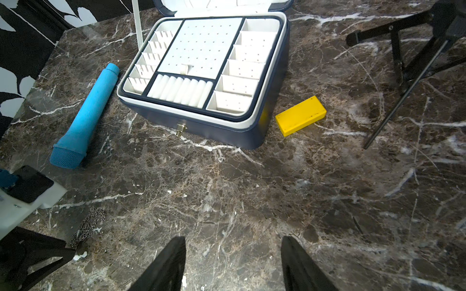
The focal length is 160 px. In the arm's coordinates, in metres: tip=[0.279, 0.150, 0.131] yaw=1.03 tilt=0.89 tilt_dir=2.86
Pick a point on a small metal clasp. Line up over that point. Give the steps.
Small metal clasp: pixel (180, 128)
Going straight down, the gripper lands at: (261, 231)
Offset right in the image: about -0.106 m
Offset up in the image: about 0.129 m
Image right, in the arm's axes = (cos(yaw), sin(yaw)) = (cos(1.03), sin(1.03)) = (0.515, 0.857)
Image up, in the arm's axes = (-sin(yaw), cos(yaw)) = (-0.857, 0.515)
Move = offset right * image right + offset up * image up = -0.106 * (0.515, 0.857) + 0.129 * (-0.857, 0.515) = (-0.165, -0.024) m
Goal = tip + move = (0.279, 0.150) + (-0.165, -0.024) = (0.114, 0.126) m
Distance to move = sqrt((-0.165)^2 + (-0.024)^2) = 0.167 m
Lined up before moving (within 0.02 m)? 0.167 >= 0.02, so no
